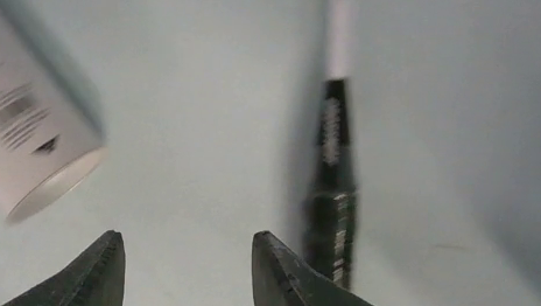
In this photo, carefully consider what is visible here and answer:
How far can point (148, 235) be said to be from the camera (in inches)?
11.15

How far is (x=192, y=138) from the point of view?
0.857ft

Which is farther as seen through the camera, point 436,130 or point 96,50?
point 96,50

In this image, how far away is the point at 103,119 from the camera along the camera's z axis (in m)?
0.272

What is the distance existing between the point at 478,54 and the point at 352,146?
0.200ft

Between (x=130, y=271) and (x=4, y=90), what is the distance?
0.130 metres

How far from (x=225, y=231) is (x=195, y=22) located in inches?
4.29

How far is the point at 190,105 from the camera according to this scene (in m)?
0.257

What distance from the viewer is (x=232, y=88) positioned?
0.249 m

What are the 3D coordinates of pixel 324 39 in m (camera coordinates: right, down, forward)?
(0.023, -0.050, 0.233)

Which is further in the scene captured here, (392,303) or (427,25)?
(392,303)

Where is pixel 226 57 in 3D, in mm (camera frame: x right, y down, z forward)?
(-22, -46, 246)

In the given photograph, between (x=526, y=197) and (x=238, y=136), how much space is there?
0.421 feet

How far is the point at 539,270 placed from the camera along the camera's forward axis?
0.234 meters

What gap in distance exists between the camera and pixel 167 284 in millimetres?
288

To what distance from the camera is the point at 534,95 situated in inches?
8.59

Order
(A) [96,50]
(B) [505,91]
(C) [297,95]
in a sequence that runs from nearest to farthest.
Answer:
1. (B) [505,91]
2. (C) [297,95]
3. (A) [96,50]

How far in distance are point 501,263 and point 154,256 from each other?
176 mm

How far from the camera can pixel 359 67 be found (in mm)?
232

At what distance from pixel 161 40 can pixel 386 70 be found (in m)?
0.109

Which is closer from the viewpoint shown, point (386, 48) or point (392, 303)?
point (386, 48)

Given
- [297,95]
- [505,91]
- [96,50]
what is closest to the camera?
[505,91]

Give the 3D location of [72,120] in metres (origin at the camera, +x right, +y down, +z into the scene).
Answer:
(-0.099, -0.016, 0.241)
